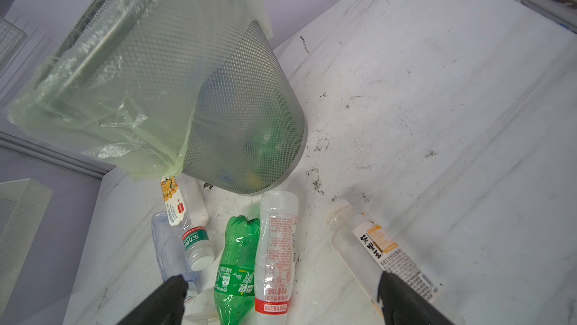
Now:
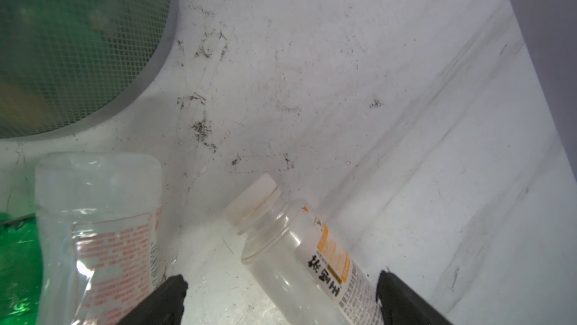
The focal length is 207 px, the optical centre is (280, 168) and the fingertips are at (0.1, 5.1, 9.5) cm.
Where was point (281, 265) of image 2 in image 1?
[348, 241]
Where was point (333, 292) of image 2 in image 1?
[376, 256]
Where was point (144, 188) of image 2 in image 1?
[291, 205]
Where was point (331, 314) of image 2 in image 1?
[373, 265]
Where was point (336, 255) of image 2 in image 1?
[382, 239]
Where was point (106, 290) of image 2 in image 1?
[277, 241]
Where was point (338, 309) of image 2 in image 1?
[378, 264]
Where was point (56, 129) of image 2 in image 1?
[262, 189]
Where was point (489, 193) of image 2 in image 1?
out of view
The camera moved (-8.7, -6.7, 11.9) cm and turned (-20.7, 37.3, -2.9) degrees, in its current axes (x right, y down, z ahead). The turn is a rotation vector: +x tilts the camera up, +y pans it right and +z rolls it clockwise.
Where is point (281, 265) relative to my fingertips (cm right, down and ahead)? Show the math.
Same point in image 1: (348, 241)
Lens distortion: small
Without the rotation = (348, 241) rotated by (20.7, -37.3, 2.9) degrees = (205, 161)
Disparity in y = 161 - 265 = -104 px
Pixels from centre = 161 - 168 = -7 px
Depth = (focal length × move down - pixels from centre × move ahead) / disparity = (207 × (-6.7) - (-7) × 11.9) / (-104) = (-1386.9 - (-83.3)) / (-104) = -1303.6 / (-104) = 12.5 cm
Right of the camera ≈ 0.1 cm
Down from the camera ≈ 5.5 cm
Offset = (right, down, depth) - fingertips = (0.1, 5.5, 12.5) - (0.1, 5.1, 9.5) = (0.0, 0.4, 3.0) cm
Between the fingers? no
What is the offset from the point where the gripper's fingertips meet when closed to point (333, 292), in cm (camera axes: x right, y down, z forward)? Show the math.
Same point in image 1: (376, 256)
Lens distortion: small
Without the rotation = (376, 256) rotated by (20.7, -37.3, 2.9) degrees = (229, 172)
Disparity in y = 172 - 292 = -120 px
Pixels from centre = 172 - 168 = 4 px
Depth = (focal length × move down - pixels from centre × move ahead) / disparity = (207 × (-6.7) - 4 × 11.9) / (-120) = (-1386.9 - 47.6) / (-120) = -1434.5 / (-120) = 12.0 cm
Right of the camera ≈ 3.1 cm
Down from the camera ≈ 6.7 cm
Offset = (right, down, depth) - fingertips = (3.1, 6.7, 12.0) - (0.1, 5.1, 9.5) = (3.0, 1.6, 2.5) cm
Between the fingers? no
